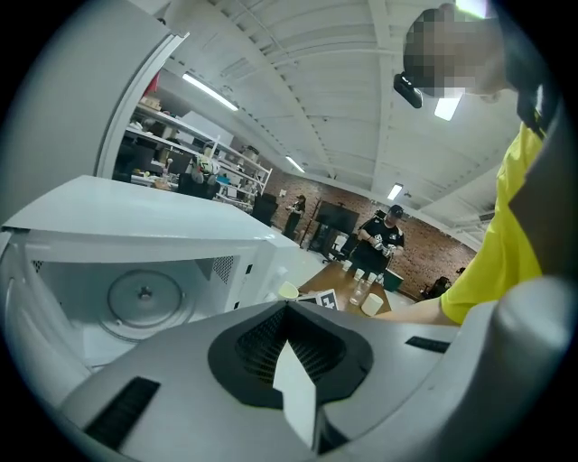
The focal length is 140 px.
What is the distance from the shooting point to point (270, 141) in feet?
12.966

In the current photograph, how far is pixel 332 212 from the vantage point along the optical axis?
13.677 feet

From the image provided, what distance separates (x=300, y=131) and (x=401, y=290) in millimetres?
5648

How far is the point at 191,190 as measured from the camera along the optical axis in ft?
4.392

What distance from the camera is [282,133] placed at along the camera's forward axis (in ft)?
11.241

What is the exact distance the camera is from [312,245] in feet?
15.660

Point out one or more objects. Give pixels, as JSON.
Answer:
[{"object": "bare turntable", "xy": [145, 293]}, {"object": "cup", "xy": [287, 291]}]

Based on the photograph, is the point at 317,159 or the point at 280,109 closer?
the point at 280,109

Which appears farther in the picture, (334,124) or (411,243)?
(411,243)

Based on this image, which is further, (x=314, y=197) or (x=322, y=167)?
(x=314, y=197)

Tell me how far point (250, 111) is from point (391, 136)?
3.181 m

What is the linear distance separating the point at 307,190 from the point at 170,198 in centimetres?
532.0

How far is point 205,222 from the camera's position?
0.208m

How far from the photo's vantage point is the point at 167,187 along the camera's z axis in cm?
142.8

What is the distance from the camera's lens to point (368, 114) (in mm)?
1547

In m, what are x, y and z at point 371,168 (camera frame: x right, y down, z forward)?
(2.166, -1.684, 3.116)

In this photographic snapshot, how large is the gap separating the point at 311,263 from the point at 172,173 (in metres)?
3.671

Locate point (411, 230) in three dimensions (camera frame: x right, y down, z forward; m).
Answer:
(3.954, -0.031, 3.583)
